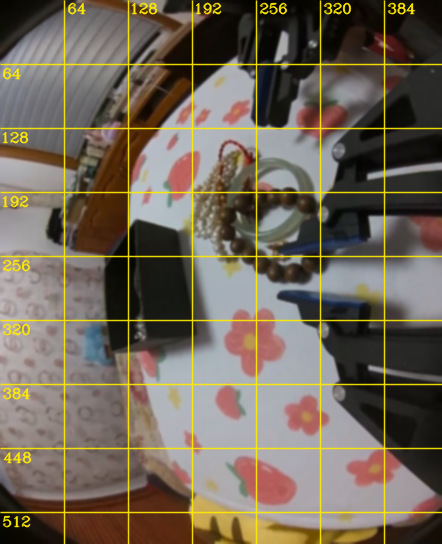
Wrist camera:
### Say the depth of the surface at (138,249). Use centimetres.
Approx. 19.1 cm.

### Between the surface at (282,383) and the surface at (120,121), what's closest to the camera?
The surface at (282,383).

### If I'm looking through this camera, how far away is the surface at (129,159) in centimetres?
Approx. 116.4 cm.

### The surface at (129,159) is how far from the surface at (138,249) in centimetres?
Approx. 137.3 cm.

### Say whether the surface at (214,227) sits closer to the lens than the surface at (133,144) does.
Yes.

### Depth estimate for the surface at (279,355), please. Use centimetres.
Approx. 14.3 cm.

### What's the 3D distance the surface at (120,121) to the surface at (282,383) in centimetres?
Approx. 177.4 cm.

